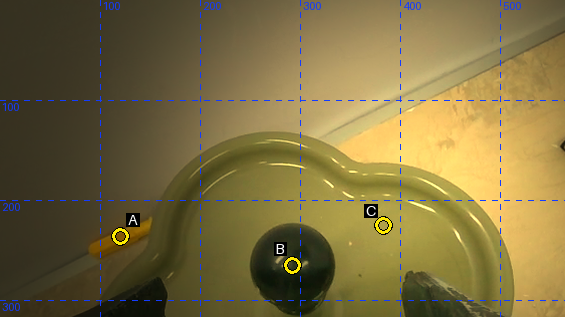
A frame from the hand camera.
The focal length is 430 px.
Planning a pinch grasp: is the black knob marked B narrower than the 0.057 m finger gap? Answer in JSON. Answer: {"answer": true}
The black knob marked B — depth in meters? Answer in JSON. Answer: {"answer_m": 0.144}
